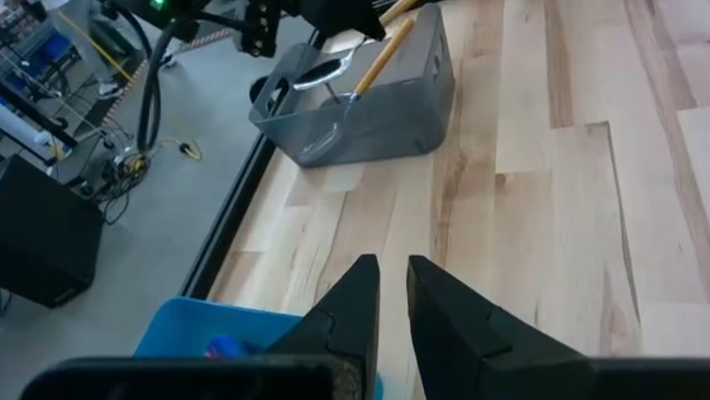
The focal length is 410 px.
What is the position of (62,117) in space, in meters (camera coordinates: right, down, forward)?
(-2.285, -0.647, 3.174)

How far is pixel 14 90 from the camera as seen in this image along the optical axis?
2.806 metres

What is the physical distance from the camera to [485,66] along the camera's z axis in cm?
43.5

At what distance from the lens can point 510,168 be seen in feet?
1.118

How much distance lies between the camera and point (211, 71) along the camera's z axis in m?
3.175

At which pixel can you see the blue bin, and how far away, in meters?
(181, 329), 0.331 meters

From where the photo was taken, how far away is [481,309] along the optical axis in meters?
0.074

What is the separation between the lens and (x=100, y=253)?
2.237 meters

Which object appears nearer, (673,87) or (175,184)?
(673,87)

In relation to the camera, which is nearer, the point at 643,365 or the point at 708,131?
the point at 643,365

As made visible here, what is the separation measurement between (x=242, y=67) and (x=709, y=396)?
322.1 cm

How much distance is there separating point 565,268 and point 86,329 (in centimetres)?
217.8

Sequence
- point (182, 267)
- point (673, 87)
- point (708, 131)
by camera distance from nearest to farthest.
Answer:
point (708, 131) < point (673, 87) < point (182, 267)

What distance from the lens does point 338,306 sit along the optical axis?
0.074 m

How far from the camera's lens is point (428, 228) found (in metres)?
0.341

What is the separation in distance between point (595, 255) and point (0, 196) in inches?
94.90

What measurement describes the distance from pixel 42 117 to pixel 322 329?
3693 millimetres

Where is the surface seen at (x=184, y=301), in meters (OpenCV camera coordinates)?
(-0.133, 0.079, 0.317)
